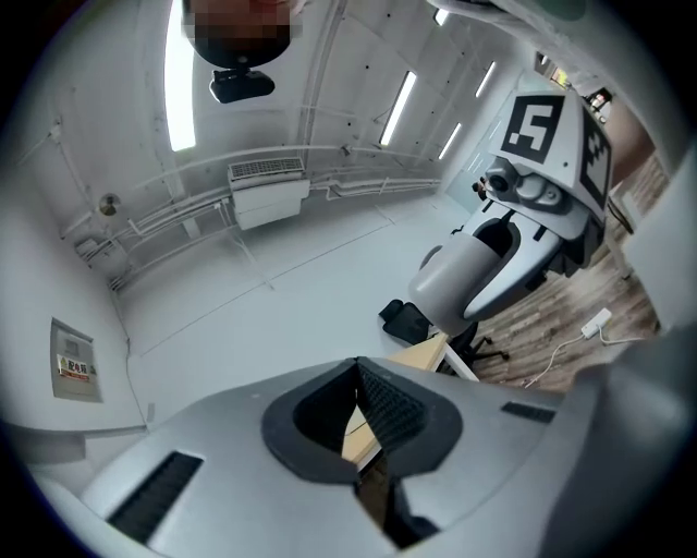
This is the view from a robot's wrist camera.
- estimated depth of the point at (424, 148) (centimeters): 352.1
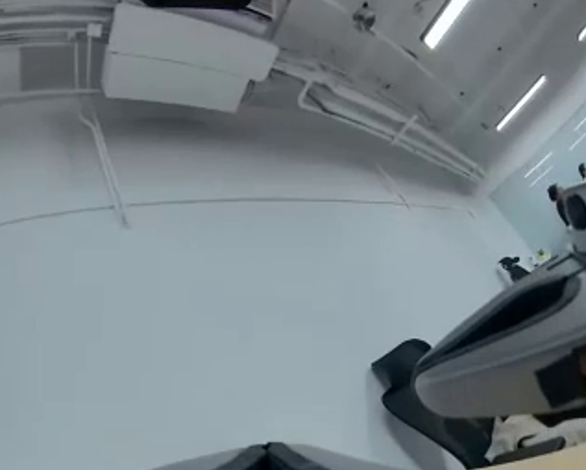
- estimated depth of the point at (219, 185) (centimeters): 148.6
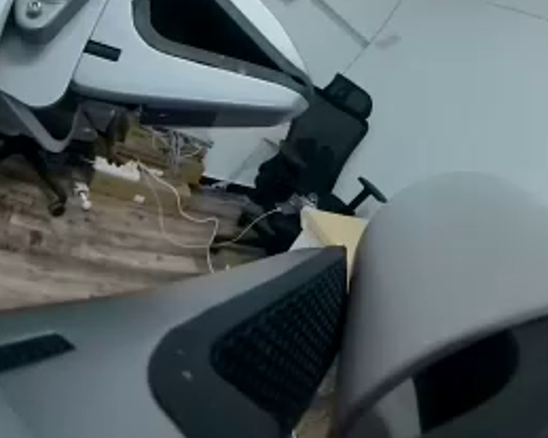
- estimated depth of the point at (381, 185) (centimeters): 181.2
